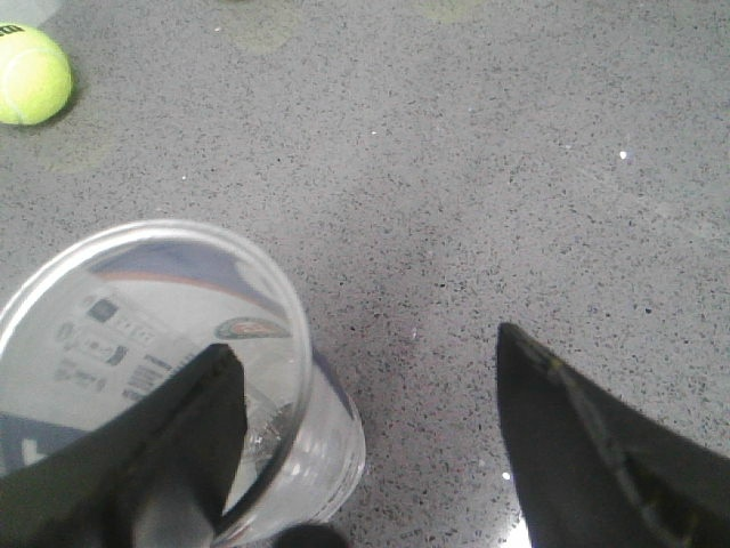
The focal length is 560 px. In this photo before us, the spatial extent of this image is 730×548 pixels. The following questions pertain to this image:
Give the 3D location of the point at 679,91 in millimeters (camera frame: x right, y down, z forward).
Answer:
(211, -106, 381)

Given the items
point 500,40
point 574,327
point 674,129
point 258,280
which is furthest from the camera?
point 500,40

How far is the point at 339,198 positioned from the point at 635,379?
20.7cm

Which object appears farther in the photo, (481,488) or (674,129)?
(674,129)

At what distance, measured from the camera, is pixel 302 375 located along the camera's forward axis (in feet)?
0.422

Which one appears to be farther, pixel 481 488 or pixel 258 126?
pixel 258 126

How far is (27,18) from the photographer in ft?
1.496

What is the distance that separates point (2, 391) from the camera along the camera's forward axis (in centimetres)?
13.7

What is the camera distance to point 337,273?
352 millimetres

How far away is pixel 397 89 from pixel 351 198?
9.3cm

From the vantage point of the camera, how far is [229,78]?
42.4cm

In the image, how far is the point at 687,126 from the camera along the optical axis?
1.214 feet

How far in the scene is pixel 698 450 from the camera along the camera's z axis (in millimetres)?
75

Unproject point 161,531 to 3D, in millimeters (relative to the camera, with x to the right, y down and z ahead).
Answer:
(-30, 41, 82)

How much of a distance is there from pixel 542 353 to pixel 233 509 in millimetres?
69

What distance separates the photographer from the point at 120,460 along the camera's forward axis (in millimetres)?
74

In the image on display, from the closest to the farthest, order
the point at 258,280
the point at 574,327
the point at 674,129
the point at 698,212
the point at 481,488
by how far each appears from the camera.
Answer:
1. the point at 258,280
2. the point at 481,488
3. the point at 574,327
4. the point at 698,212
5. the point at 674,129

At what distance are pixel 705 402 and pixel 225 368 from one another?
0.961 ft

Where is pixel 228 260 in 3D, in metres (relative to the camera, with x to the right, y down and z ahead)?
(-0.035, 0.003, 0.144)

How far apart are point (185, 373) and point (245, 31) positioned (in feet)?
1.294

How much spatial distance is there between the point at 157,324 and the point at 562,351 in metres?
0.235

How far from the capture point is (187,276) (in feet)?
0.512

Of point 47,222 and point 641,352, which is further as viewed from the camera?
point 47,222
